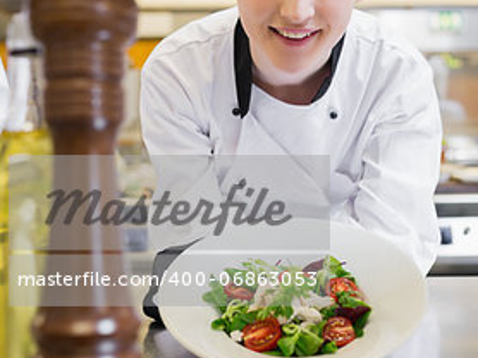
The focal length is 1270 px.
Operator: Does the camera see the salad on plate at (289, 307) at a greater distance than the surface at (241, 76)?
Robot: no
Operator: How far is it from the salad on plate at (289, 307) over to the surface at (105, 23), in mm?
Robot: Roughly 505 millimeters in a straight line.
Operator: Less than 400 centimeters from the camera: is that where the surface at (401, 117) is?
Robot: yes
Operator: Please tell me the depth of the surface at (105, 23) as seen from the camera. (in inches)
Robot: 35.1 inches.
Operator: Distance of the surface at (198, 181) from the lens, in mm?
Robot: It's roughly 1850 millimeters from the lens.
